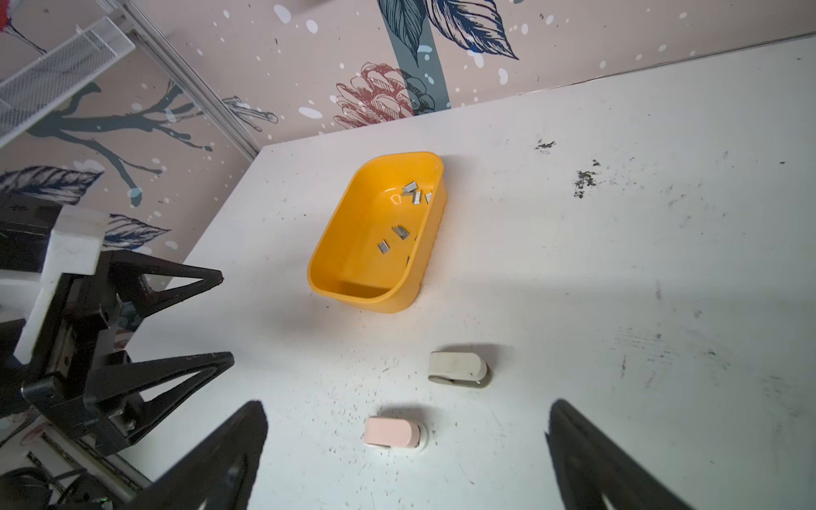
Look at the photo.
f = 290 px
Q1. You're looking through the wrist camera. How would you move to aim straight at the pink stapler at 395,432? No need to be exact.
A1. left: 9 mm, then down: 190 mm

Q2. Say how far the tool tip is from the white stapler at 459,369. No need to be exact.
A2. 211 mm

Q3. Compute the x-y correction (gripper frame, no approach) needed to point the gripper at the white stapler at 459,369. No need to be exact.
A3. right: 56 mm, then down: 142 mm

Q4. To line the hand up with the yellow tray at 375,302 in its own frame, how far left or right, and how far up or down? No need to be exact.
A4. left: 33 mm, then down: 113 mm

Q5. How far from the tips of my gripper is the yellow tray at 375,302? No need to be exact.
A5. 242 mm

